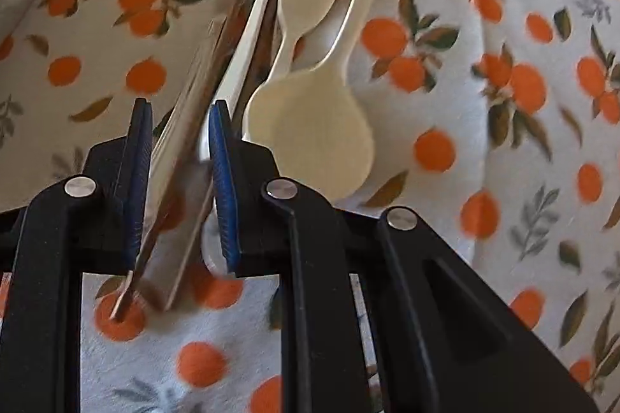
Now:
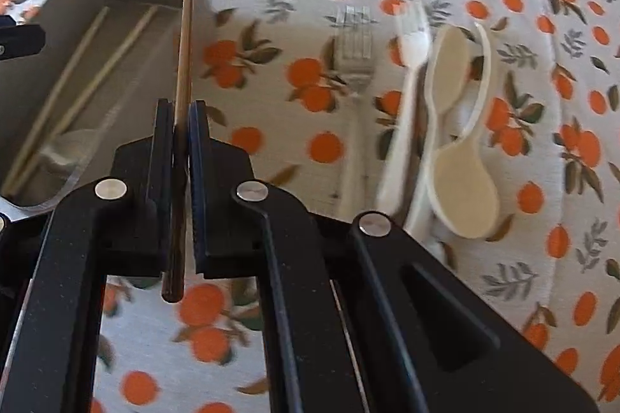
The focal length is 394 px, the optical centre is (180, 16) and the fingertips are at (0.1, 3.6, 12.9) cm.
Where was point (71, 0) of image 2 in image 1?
out of view
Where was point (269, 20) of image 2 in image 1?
out of view
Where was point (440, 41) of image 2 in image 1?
out of view
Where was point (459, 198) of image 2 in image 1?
[311, 143]
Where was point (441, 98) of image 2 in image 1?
[300, 16]
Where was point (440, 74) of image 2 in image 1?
out of view
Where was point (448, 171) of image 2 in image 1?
[296, 106]
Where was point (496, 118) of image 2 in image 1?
[383, 43]
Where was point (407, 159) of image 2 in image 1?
[243, 90]
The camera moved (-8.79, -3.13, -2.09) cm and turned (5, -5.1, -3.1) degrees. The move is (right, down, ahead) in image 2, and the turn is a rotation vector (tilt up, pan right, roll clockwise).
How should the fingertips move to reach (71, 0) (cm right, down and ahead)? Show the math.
Match in image 1: out of view, so can't triangulate
Estimated depth ≈ 32.3 cm
Right of the camera ≈ -9.2 cm
Down from the camera ≈ -1.3 cm
Offset = (right, down, depth) - fingertips = (-9.2, -1.3, 32.3) - (0.1, 3.6, 12.9) = (-9.3, -4.9, 19.4) cm
Between the fingers? no
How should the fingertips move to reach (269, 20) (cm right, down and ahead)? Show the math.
Match in image 1: out of view, so can't triangulate
Estimated depth ≈ 30.0 cm
Right of the camera ≈ 7.0 cm
Down from the camera ≈ 0.3 cm
Offset = (right, down, depth) - fingertips = (7.0, 0.3, 30.0) - (0.1, 3.6, 12.9) = (6.9, -3.3, 17.1) cm
Between the fingers? no
